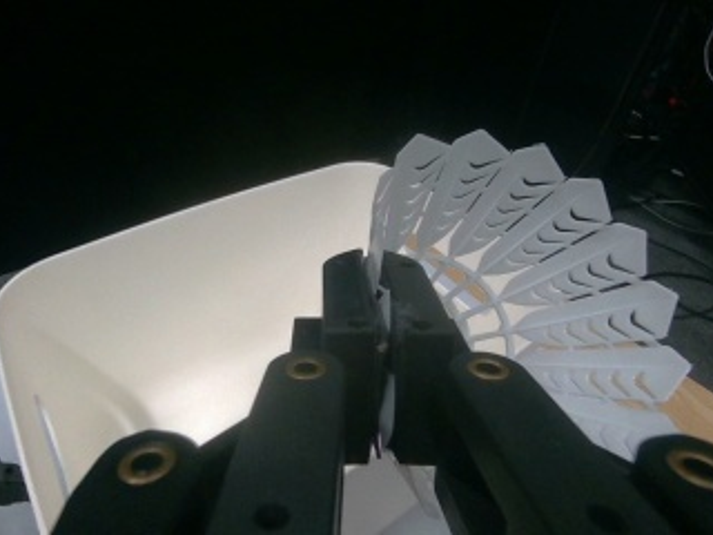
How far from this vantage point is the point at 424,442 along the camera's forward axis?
0.269 feet

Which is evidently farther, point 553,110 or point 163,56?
point 553,110

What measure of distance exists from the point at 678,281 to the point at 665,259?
0.11 m

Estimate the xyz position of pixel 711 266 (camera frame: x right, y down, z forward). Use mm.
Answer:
(1077, -3, 1551)

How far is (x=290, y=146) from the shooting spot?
1.37m

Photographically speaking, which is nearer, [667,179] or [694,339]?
[694,339]

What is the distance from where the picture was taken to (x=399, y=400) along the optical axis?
0.265ft

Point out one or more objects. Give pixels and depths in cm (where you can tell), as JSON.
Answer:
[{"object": "white bin", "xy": [183, 335], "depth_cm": 34.0}, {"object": "white plastic shuttlecock", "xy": [538, 302]}]

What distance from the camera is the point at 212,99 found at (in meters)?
1.16

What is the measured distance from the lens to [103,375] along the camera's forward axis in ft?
1.02

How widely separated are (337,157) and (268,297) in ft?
3.86

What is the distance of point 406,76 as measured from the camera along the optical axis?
146.0cm

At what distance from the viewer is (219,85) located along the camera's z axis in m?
1.15

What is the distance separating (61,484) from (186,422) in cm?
14.1

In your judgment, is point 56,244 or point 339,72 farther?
point 339,72

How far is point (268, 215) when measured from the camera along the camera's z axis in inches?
12.99

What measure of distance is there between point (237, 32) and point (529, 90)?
770 millimetres

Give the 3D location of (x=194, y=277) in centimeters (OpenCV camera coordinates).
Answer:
(-10.9, 0.7, 32.0)
